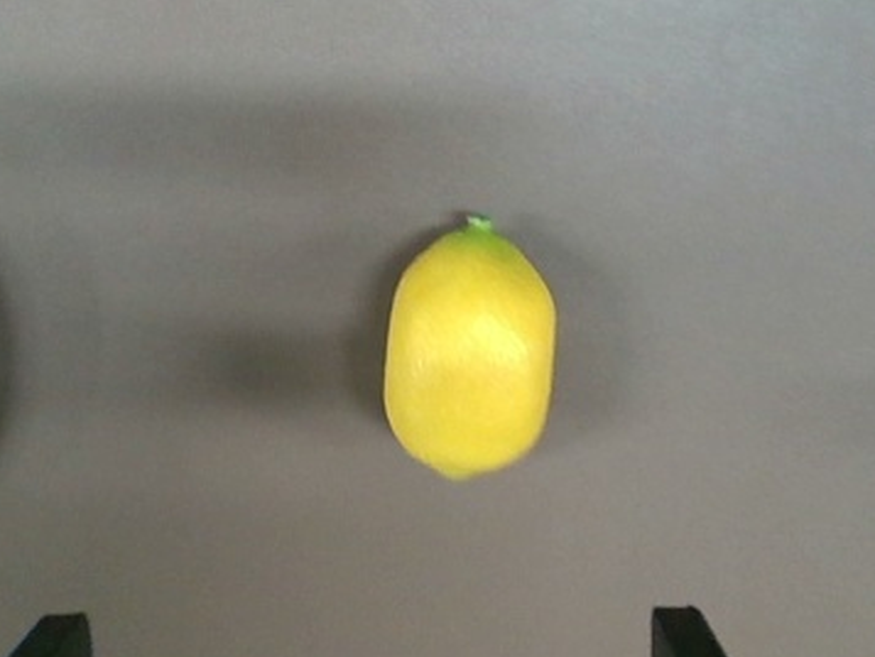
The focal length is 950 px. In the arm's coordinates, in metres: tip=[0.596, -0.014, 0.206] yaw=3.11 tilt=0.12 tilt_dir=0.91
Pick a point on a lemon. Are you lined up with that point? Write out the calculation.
Lemon: pixel (471, 327)
Going straight down, the gripper lands at: (431, 363)
Offset right in the picture ≈ 0.013 m
Offset up in the picture ≈ 0.012 m
Picture right, in the arm's axes = (cos(yaw), sin(yaw)) = (cos(3.11), sin(3.11)) = (-1.000, 0.032)
Picture up, in the arm's axes = (-sin(yaw), cos(yaw)) = (-0.032, -1.000)
Move = offset right × picture right + offset up × picture up = 0.013 × (-1.000, 0.032) + 0.012 × (-0.032, -1.000) = (-0.013, -0.012) m
Target = tip + move = (0.596, -0.014) + (-0.013, -0.012) = (0.583, -0.026) m
Distance to move = √((-0.013)² + (-0.012)²) = 0.018 m
Lined up (within 0.02 m)? 0.018 < 0.02, so yes
